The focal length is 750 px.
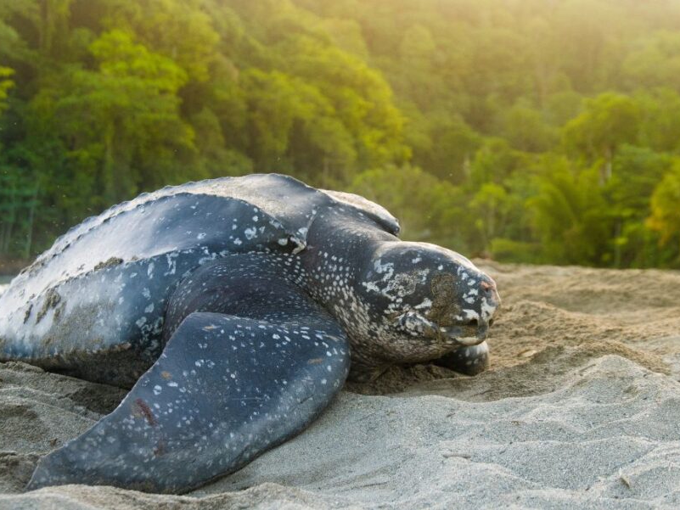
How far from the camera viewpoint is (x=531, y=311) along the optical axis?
442cm

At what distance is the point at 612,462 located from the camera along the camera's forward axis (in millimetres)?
1869

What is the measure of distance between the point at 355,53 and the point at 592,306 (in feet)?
143

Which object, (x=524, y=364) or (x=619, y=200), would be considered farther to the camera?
(x=619, y=200)

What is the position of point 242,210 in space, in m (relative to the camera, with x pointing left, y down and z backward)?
(0.38, -0.17, -2.95)

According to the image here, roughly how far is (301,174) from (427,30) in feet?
108

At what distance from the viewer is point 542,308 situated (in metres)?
4.45

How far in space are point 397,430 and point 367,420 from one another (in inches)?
5.7

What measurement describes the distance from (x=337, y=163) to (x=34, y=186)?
555 inches

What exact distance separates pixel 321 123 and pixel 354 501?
3076 cm

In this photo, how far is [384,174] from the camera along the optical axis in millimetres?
33941

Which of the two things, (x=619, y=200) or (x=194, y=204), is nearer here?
(x=194, y=204)

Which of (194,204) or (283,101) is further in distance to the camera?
(283,101)

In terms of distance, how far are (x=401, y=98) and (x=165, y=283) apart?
47348mm

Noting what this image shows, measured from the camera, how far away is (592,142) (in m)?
45.6

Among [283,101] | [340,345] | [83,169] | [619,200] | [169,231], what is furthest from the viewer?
[619,200]

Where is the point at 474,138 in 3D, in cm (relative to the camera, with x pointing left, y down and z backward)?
(-879, -762, -4865)

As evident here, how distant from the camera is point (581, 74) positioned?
6917 cm

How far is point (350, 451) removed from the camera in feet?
7.15

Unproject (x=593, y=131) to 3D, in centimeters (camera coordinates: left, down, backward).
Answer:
(-1562, -758, -4533)

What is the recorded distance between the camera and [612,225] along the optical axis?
35.5m

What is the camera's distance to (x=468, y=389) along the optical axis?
9.23 ft

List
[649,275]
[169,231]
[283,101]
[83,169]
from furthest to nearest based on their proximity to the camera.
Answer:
[283,101]
[83,169]
[649,275]
[169,231]
